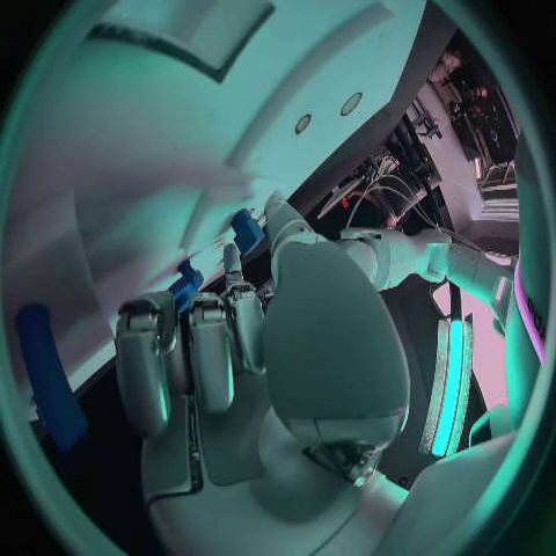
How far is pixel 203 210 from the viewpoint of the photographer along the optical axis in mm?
89

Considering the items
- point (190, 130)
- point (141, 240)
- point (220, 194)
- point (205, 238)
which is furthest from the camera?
point (205, 238)

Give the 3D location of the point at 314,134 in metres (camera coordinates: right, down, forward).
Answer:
(0.032, -0.090, 0.100)

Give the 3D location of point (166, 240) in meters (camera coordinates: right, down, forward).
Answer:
(-0.070, -0.020, 0.087)

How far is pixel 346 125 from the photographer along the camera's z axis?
4.72 inches

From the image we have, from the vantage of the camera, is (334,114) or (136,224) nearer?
(136,224)

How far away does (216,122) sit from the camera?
5.0 cm

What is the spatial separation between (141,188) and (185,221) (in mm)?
44

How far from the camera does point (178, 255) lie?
0.382ft

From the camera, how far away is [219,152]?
0.215 feet

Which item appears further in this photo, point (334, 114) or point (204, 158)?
point (334, 114)

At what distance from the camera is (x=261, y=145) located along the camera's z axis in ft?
0.242

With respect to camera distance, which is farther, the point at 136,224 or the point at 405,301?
the point at 405,301

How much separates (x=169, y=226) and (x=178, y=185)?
0.026 m

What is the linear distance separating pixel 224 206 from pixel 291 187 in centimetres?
10.8

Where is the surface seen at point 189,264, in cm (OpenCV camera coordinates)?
(-8.0, -1.0, 13.6)

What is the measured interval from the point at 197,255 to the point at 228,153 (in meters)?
0.101

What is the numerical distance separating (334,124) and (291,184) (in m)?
0.077

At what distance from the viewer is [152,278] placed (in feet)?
0.344

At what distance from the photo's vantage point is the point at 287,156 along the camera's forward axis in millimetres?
106

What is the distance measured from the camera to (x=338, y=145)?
0.530ft

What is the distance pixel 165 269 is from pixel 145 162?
0.298ft

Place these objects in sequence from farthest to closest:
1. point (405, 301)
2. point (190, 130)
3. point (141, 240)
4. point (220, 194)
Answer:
point (405, 301)
point (220, 194)
point (141, 240)
point (190, 130)
